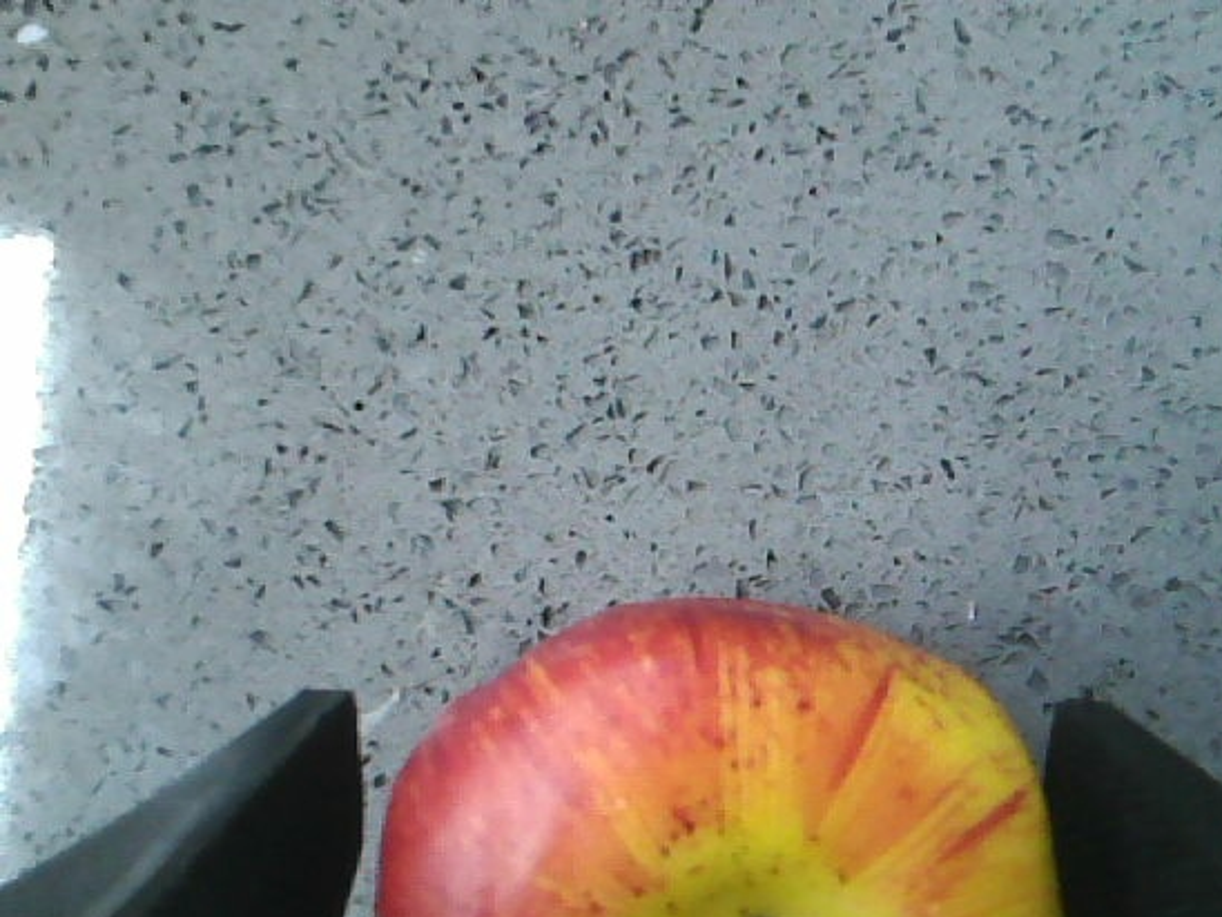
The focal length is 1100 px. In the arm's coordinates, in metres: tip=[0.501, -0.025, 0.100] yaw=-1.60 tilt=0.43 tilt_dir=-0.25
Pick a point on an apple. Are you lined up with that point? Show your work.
Apple: pixel (730, 835)
Spot straight below the gripper: (709, 774)
Gap right in the image ≈ -0.003 m
Gap up in the image ≈ 0.002 m
Image right, in the arm's axes = (cos(yaw), sin(yaw)) = (cos(-1.60), sin(-1.60)) = (-0.029, -1.000)
Image up, in the arm's axes = (-sin(yaw), cos(yaw)) = (1.000, -0.029)
Move = gap right × image right + gap up × image up = -0.003 × (-0.029, -1.000) + 0.002 × (1.000, -0.029) = (0.002, 0.003) m
New position = tip + move = (0.501, -0.025) + (0.002, 0.003) = (0.503, -0.022) m
Distance to move = √(0.002² + 0.003²) = 0.004 m
Lined up (within 0.02 m)? 0.004 < 0.02, so yes
